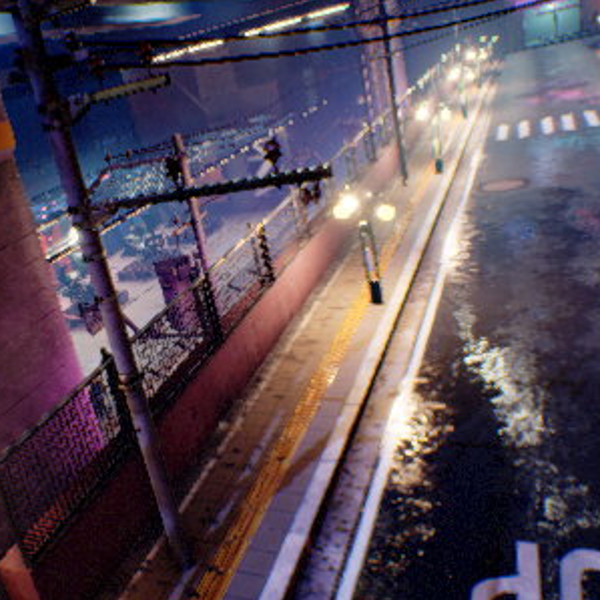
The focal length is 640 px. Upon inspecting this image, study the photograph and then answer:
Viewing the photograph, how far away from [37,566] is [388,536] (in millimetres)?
3851

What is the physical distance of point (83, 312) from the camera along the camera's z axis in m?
15.3

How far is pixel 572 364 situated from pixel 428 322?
272 centimetres

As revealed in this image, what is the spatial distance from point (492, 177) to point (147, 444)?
17.7 metres

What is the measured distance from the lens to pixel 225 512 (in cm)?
795

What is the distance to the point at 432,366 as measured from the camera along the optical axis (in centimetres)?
1107

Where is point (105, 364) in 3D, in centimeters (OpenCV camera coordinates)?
(-224, 73, 705)

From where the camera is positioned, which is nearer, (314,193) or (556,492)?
(314,193)

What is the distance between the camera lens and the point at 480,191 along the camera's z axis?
2039 cm

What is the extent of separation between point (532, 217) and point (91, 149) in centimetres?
4963

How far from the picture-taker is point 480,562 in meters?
7.13

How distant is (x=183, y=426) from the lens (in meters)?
8.79

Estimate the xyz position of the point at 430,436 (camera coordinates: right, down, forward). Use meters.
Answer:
(1.64, 1.83, 9.28)

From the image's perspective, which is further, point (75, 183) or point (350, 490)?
point (350, 490)

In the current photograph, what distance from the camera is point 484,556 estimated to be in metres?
7.20

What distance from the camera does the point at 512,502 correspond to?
791 centimetres

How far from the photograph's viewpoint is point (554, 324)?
465 inches

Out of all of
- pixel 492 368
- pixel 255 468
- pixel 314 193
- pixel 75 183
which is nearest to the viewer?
pixel 314 193

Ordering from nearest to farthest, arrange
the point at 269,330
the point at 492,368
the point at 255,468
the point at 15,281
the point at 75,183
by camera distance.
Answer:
the point at 75,183
the point at 15,281
the point at 255,468
the point at 492,368
the point at 269,330

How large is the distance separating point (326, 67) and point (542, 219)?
147ft

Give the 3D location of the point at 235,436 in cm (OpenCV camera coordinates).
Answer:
(-101, 200, 951)

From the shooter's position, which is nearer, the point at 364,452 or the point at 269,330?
the point at 364,452

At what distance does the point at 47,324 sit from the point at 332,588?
492cm
